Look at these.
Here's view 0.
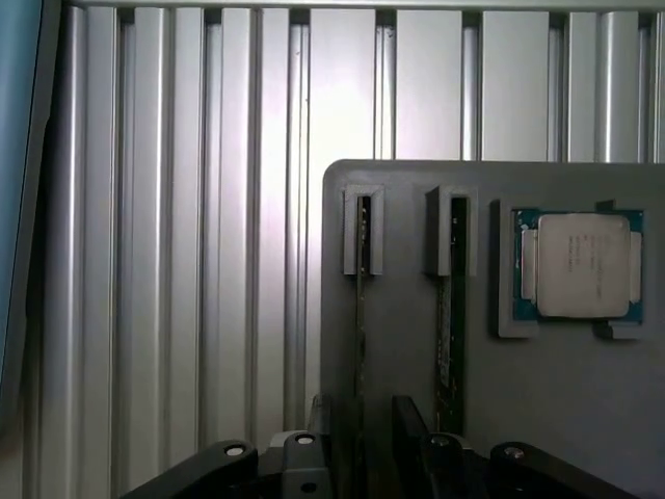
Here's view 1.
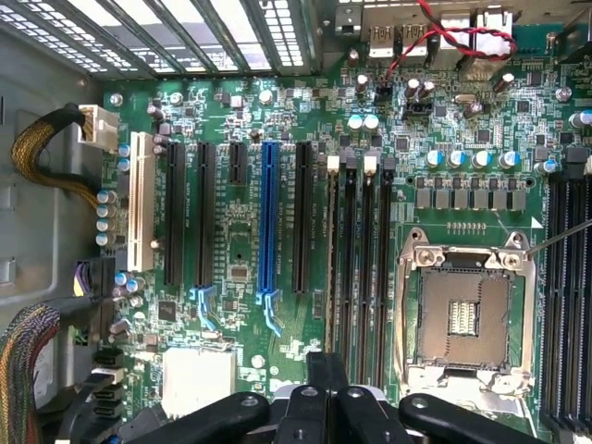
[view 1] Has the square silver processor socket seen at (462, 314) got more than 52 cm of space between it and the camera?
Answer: no
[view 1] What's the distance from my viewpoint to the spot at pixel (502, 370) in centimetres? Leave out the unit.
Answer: 20.7
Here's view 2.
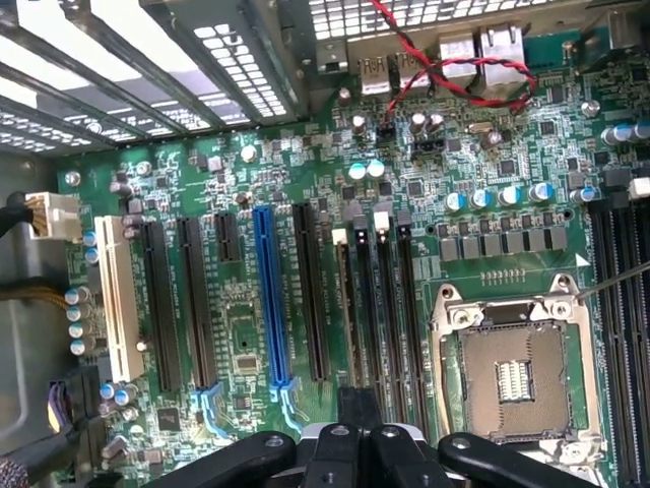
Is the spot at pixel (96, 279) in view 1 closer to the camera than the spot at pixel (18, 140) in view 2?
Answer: no
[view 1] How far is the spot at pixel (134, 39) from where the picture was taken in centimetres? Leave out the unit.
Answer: 18.7
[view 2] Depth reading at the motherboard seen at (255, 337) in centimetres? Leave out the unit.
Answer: 21.3
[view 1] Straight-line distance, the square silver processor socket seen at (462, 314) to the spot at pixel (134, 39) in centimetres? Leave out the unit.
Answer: 23.6
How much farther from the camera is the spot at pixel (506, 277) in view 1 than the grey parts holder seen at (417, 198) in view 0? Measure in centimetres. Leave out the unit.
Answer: 2.8
